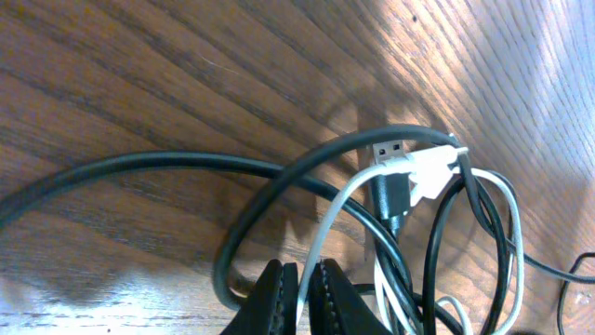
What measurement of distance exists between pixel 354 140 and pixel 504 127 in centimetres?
11.3

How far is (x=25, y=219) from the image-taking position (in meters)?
0.065

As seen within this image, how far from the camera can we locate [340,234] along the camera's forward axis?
0.119 metres

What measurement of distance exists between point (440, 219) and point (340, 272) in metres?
0.089

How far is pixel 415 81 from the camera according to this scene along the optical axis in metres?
0.117

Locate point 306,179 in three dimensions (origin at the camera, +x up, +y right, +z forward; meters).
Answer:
(-0.004, 0.002, 0.101)

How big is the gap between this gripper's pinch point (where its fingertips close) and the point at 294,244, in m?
0.014

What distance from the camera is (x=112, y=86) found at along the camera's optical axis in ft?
0.217

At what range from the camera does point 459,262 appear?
18.3 cm

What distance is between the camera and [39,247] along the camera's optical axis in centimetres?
6.8

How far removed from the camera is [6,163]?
2.38 inches

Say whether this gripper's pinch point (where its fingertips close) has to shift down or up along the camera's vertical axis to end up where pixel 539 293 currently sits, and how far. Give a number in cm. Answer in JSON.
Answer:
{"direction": "down", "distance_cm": 8.9}

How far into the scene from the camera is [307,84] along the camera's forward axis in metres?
0.092

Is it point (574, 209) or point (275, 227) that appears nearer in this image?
point (275, 227)

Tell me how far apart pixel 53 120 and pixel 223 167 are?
0.039 meters

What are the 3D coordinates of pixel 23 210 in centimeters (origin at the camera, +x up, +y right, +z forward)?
(-0.9, -5.9, 6.4)

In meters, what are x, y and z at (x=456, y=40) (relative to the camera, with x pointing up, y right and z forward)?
(0.053, 0.065, 0.124)

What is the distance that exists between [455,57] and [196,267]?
128 mm

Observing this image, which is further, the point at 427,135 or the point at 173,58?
the point at 427,135

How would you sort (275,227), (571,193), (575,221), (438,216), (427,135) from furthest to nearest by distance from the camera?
1. (575,221)
2. (571,193)
3. (438,216)
4. (427,135)
5. (275,227)

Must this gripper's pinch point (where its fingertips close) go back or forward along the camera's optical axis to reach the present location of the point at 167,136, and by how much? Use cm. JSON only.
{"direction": "back", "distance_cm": 2.0}

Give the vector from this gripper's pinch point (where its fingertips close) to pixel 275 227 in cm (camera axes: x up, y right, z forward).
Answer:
(1.4, -0.7, 0.6)

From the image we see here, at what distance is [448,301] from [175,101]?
189mm

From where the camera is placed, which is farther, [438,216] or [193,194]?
[438,216]

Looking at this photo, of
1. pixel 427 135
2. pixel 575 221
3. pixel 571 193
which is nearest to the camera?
pixel 427 135

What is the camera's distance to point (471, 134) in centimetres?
15.0

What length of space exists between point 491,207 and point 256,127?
151mm
